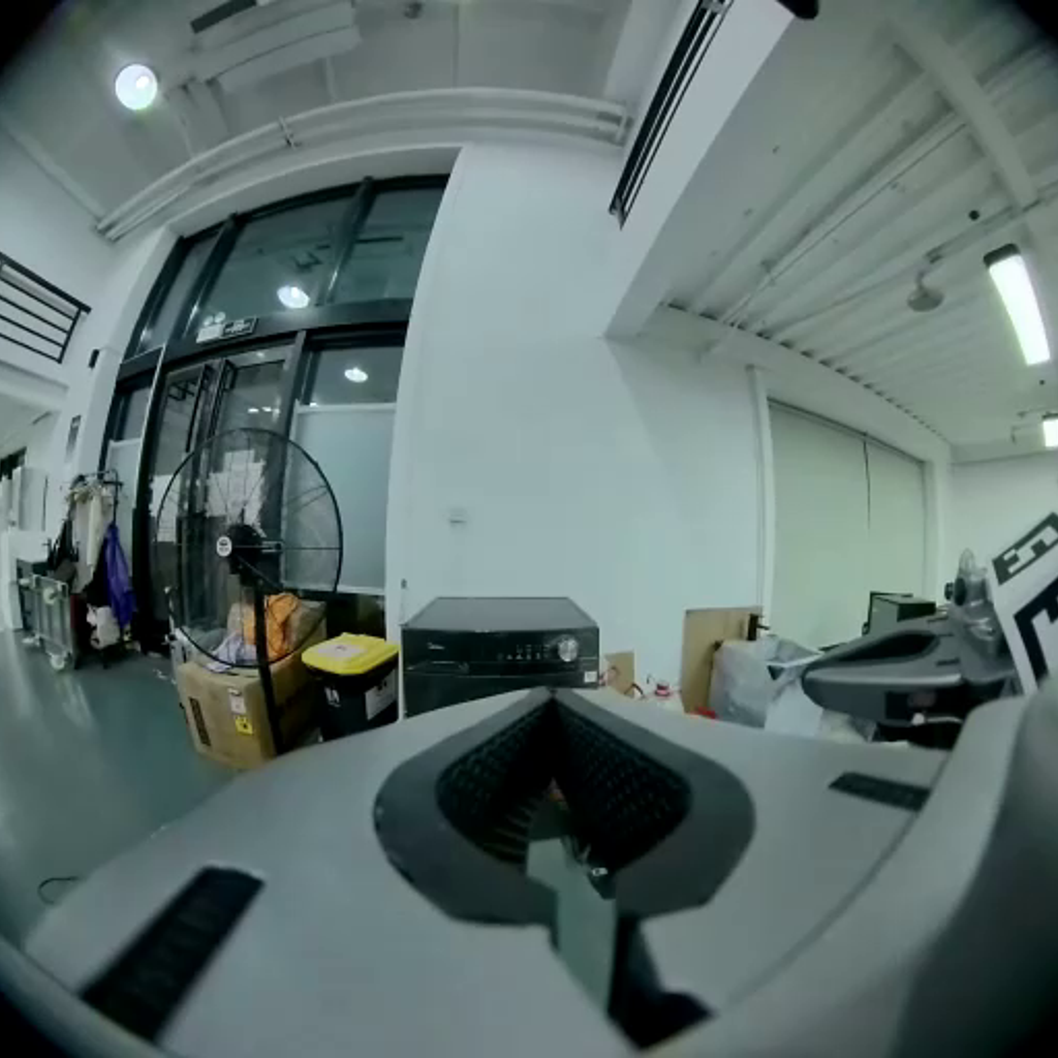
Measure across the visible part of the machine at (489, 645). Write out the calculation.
Physical size ≈ 59.2 cm
Edges: (401, 660), (597, 628)
Size in the image = √((597 − 401)² + (660 − 628)²) = 199 px
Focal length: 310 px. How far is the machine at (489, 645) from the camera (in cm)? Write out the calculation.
Depth = focal length × physical size / size in the image = 310 × 59.2 / 199 = 92.2 cm
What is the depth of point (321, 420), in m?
1.824
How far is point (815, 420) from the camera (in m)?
2.189
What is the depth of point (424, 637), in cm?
84.9
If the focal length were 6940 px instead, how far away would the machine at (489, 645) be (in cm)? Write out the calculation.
Depth = focal length × physical size / size in the image = 6940 × 59.2 / 199 = 2064.6 cm
